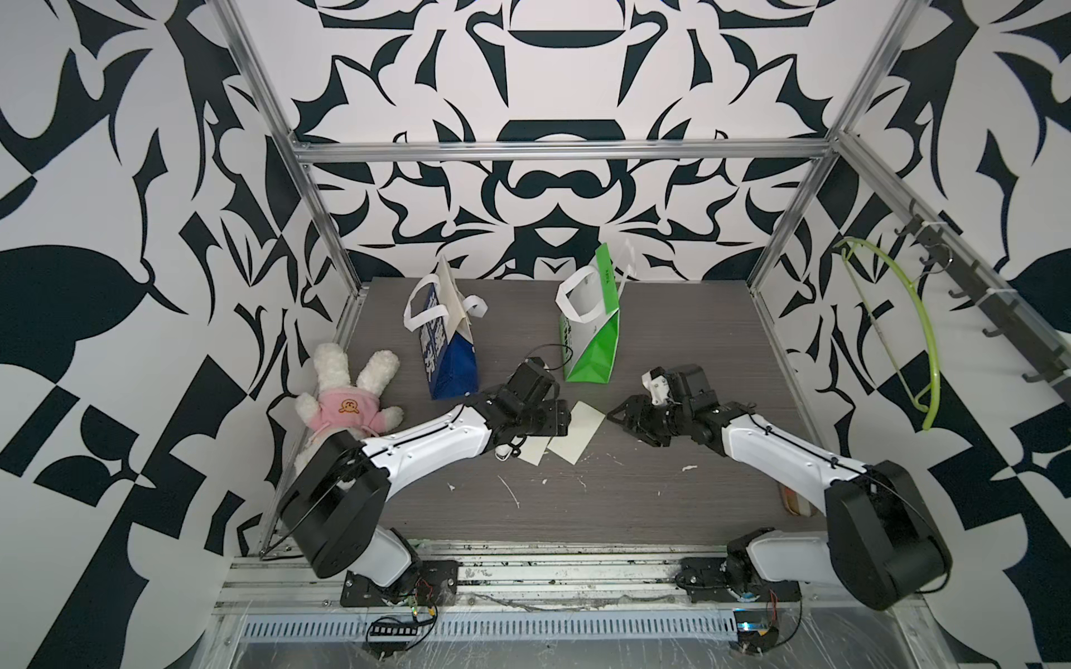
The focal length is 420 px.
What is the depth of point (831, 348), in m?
0.962
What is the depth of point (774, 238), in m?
1.135
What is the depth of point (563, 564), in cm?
78.1
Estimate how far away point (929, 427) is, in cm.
69.0
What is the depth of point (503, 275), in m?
1.253
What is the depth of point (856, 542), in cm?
43.1
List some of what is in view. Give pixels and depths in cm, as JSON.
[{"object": "green hose loop", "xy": [917, 403], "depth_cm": 71.0}]
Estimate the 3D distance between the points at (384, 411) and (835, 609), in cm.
93.2
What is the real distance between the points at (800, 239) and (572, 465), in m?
0.812
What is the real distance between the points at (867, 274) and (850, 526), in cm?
63.4
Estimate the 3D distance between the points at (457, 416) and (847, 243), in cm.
89.7
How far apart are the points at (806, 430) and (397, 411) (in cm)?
92.9
